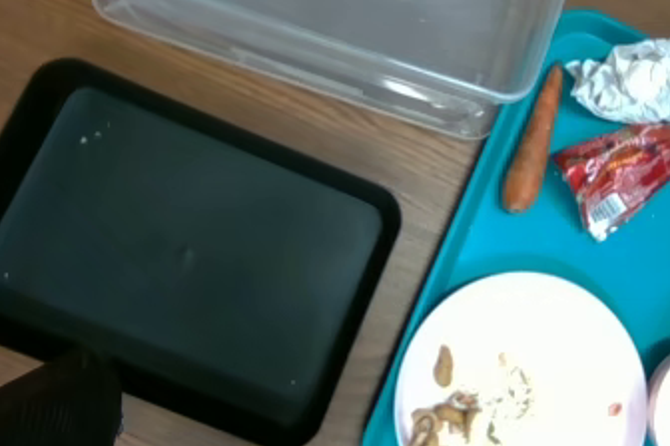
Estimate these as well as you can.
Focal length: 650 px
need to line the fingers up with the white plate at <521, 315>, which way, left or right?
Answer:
With respect to the fingers, the white plate at <521, 315> is located on the right.
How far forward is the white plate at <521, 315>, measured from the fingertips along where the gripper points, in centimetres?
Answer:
The remaining forward travel before the fingers are even with the white plate at <521, 315> is 31.1cm.
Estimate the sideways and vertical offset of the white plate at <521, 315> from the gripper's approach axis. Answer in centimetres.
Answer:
Aligning the claw with the white plate at <521, 315> in the gripper frame takes 6.9cm right and 24.7cm down.
